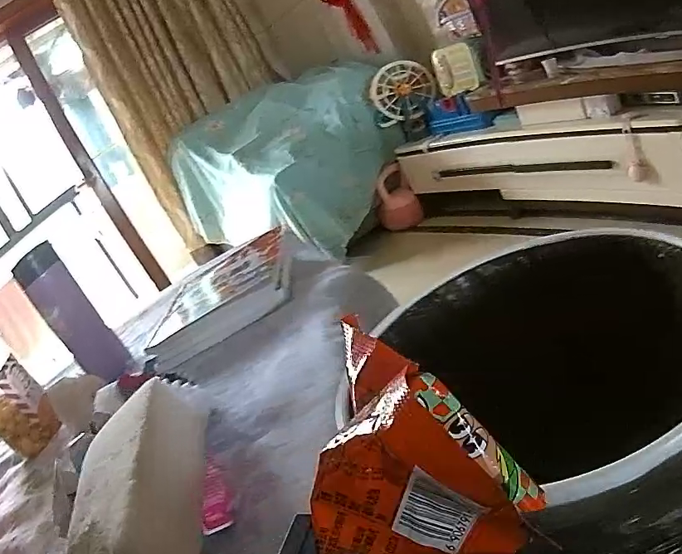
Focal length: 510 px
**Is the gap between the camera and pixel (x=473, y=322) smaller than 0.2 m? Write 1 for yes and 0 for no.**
0

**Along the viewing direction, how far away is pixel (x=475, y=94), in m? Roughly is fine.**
1.49 m

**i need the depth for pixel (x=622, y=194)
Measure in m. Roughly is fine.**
1.14 m

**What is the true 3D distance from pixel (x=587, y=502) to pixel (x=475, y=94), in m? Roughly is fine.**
1.55 m

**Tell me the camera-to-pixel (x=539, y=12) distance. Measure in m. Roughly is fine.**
1.27 m

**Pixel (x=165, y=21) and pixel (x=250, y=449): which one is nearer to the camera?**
pixel (x=250, y=449)

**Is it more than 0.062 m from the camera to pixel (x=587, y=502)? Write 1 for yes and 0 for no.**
1

